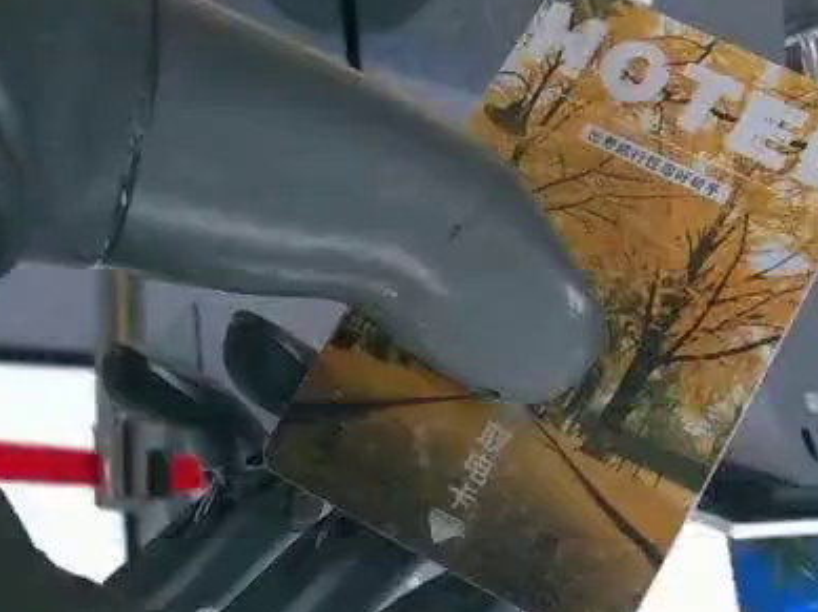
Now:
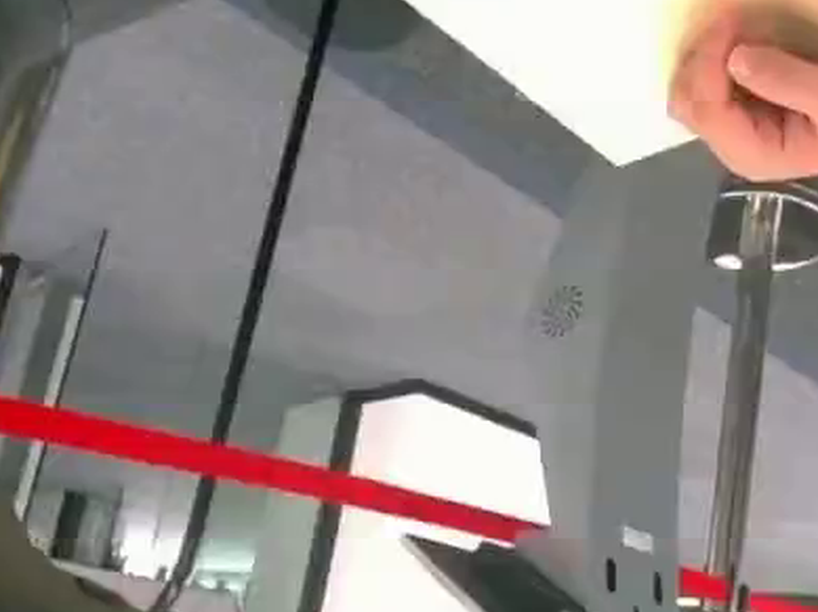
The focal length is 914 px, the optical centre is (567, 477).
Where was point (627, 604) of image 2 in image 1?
out of view
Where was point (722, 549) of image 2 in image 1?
out of view
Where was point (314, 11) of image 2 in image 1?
[335, 4]
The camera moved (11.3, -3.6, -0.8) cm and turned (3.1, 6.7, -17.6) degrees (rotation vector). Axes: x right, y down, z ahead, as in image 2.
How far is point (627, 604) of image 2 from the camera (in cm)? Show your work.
Same point in image 1: out of view, so can't triangulate
Depth by eye ≈ 130.7 cm
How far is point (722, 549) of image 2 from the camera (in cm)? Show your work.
Same point in image 1: out of view, so can't triangulate
Depth by eye ≈ 190.0 cm
